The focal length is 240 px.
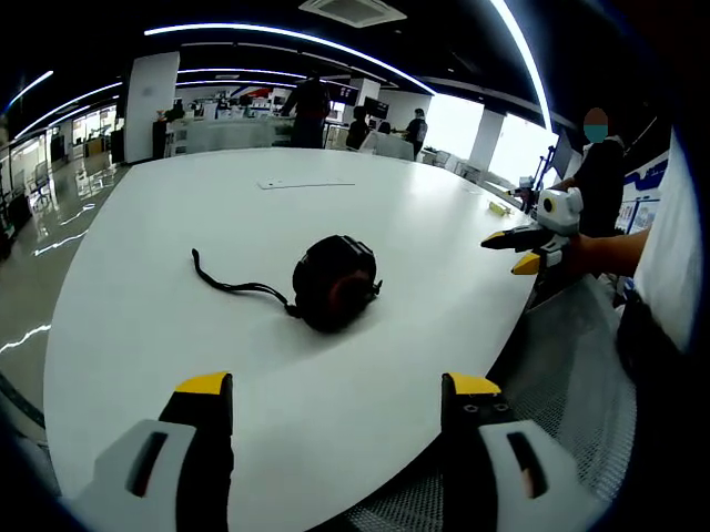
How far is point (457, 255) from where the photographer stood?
0.456m

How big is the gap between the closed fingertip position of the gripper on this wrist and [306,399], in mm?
89

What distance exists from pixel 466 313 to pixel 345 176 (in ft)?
2.002

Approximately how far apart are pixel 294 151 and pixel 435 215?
2.485ft

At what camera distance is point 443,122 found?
4899 mm

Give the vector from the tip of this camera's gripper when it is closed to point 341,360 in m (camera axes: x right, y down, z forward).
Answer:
(-0.010, 0.030, 0.100)

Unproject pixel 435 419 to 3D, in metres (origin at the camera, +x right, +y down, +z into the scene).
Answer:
(0.083, 0.141, 0.176)

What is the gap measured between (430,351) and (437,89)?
7.058m

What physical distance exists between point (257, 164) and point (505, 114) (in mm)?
6026

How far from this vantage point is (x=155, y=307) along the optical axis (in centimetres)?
20.0

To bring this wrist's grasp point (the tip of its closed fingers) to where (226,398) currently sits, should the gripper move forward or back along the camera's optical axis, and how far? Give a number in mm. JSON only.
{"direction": "back", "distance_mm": 35}

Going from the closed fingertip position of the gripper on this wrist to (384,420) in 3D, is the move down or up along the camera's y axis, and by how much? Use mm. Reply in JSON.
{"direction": "down", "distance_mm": 73}

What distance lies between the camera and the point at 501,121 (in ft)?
12.445

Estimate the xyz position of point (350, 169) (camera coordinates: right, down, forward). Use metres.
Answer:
(0.010, -0.405, 0.880)

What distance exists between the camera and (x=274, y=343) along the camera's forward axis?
21.5 centimetres

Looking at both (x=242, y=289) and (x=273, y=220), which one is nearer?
(x=242, y=289)

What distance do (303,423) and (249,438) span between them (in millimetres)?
47

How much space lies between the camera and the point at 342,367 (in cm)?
21.0

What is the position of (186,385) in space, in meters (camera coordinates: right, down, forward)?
(-0.070, 0.051, 0.076)

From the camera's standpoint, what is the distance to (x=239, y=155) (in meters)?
0.799

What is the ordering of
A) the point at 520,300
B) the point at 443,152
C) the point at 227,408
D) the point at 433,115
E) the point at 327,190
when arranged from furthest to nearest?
the point at 433,115 > the point at 443,152 > the point at 327,190 > the point at 520,300 > the point at 227,408

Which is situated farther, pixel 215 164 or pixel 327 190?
pixel 215 164

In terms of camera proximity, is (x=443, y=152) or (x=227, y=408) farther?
(x=443, y=152)

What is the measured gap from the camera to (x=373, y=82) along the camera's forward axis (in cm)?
524.8

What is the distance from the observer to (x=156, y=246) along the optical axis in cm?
27.7

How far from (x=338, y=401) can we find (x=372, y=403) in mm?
30

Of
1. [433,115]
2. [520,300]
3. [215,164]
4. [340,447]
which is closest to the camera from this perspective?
[340,447]
